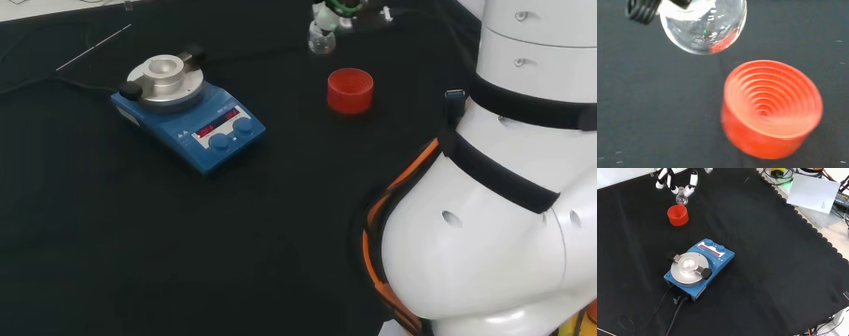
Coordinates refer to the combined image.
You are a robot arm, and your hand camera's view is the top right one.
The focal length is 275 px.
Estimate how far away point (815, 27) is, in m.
0.427
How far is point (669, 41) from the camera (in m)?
0.387
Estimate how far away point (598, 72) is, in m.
0.346
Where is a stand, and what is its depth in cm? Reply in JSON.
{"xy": [771, 107], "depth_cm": 31.4}
